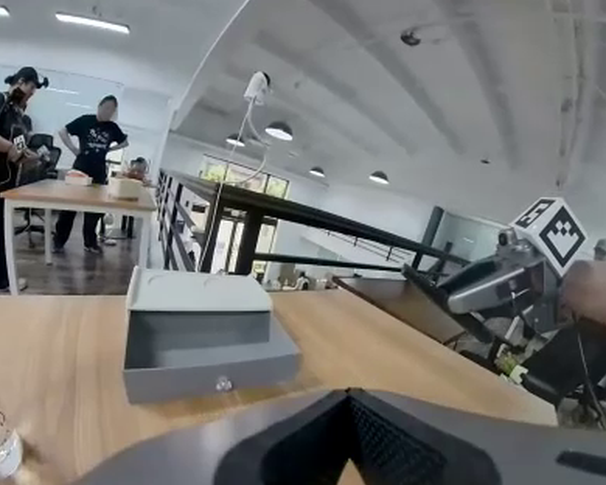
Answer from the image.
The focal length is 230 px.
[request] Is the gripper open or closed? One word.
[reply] Closed
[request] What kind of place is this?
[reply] It is an indoor workspace with desks and a high ceiling.
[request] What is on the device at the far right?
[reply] A black-and-white patterned cube
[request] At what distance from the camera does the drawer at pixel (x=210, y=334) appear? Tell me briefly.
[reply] Looking through the camera, the drawer at pixel (x=210, y=334) is about 379 millimetres away.
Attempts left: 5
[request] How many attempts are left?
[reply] There are 5 attempts left.
